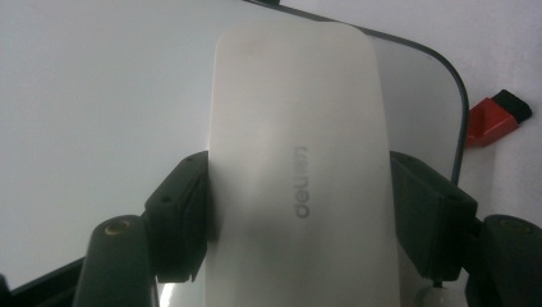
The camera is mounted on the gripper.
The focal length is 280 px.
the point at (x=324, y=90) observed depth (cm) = 9.2
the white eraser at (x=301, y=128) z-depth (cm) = 8.9
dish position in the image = No dish in this image.
